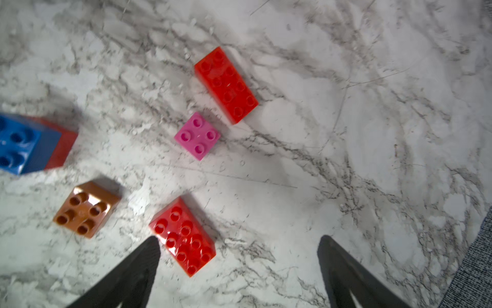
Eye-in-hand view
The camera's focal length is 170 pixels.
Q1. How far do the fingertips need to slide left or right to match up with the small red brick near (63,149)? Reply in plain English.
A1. Something like 153 mm to the left.

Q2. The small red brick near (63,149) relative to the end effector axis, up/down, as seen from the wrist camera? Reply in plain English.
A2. About 22 mm up.

